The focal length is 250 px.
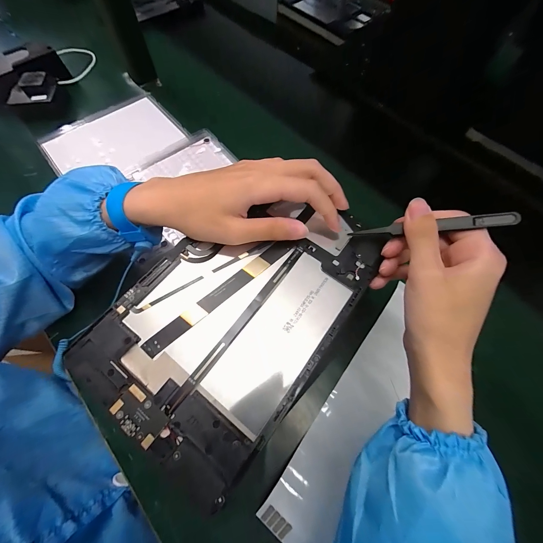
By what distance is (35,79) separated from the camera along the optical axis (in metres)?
0.462

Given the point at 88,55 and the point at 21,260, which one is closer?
the point at 21,260

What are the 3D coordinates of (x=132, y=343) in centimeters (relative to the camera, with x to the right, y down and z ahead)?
(-10.3, 5.4, 18.6)

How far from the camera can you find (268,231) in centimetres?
20.6

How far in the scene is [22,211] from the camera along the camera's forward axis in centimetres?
27.5

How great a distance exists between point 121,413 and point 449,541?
0.215 m

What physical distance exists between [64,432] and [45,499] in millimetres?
73

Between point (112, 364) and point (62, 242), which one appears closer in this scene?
point (112, 364)

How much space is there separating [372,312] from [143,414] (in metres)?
0.284

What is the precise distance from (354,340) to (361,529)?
18.2 centimetres

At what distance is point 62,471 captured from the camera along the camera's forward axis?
0.240 meters

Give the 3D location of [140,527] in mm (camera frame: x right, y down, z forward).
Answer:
(-128, 249, 243)

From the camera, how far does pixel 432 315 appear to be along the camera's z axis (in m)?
0.172

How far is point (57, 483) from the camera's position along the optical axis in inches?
8.85

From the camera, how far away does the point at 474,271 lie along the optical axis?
0.170 metres

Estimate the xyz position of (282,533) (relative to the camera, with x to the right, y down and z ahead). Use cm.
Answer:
(1.1, 25.5, 24.4)

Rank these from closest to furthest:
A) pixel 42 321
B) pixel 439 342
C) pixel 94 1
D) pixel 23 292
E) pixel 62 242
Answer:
pixel 439 342, pixel 62 242, pixel 23 292, pixel 42 321, pixel 94 1

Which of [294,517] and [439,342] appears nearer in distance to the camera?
[439,342]

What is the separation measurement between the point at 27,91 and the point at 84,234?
1.484ft

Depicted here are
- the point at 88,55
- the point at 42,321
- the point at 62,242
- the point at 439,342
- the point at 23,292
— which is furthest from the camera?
the point at 88,55

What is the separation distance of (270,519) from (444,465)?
191mm

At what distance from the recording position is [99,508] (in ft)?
0.741

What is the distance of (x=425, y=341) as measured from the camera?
17.5 centimetres
